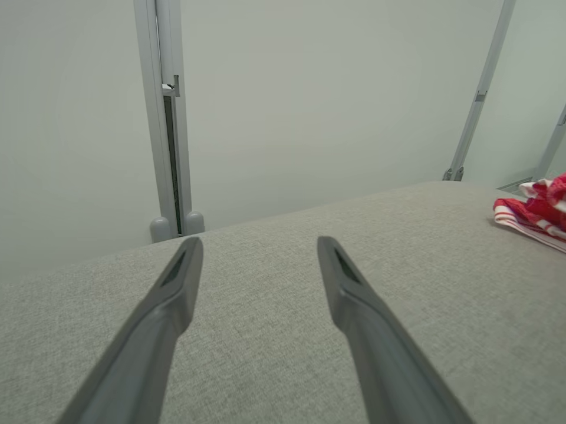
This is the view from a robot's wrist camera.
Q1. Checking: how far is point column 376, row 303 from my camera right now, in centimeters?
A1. 7.9

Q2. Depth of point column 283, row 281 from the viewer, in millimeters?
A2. 230

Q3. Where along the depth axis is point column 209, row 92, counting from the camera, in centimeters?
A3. 55.0

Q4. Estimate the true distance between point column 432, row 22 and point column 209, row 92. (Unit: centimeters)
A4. 64.6

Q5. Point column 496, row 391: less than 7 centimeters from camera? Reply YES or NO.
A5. NO

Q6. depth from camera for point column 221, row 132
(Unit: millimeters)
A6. 593

